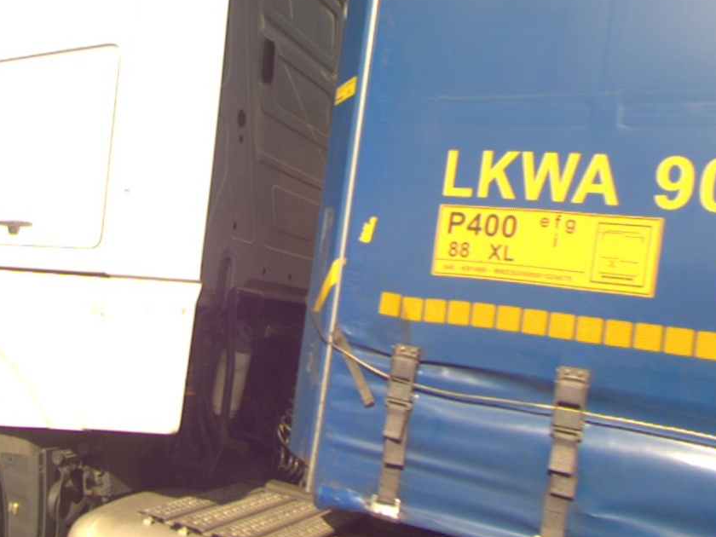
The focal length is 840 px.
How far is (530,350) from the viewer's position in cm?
208

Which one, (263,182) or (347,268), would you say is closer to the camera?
(347,268)

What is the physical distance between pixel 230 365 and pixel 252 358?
0.28ft

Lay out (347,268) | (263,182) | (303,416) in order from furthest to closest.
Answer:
(303,416), (263,182), (347,268)

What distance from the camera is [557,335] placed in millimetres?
2283

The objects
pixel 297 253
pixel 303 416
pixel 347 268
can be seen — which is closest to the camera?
pixel 347 268

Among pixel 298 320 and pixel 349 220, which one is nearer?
pixel 349 220

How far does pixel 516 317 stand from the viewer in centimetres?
197

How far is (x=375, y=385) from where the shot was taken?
6.61ft

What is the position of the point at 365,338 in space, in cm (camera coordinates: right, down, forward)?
(1, 16, 205)

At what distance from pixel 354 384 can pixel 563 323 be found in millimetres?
486

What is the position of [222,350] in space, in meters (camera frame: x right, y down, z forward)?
(-0.43, 0.25, 2.63)

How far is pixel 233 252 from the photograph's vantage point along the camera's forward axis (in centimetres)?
288

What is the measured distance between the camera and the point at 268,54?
10.2 ft

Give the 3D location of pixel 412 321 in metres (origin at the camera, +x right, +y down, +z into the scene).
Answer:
(0.11, 0.12, 2.00)

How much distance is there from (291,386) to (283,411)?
1.06ft

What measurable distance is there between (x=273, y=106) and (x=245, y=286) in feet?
2.33

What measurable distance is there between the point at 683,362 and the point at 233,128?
5.08 ft

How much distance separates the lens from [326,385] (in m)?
2.18

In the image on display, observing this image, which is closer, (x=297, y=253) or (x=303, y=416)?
(x=297, y=253)

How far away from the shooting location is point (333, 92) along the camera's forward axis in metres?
3.74

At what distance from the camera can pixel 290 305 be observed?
11.6 feet

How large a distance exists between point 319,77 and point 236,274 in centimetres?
113
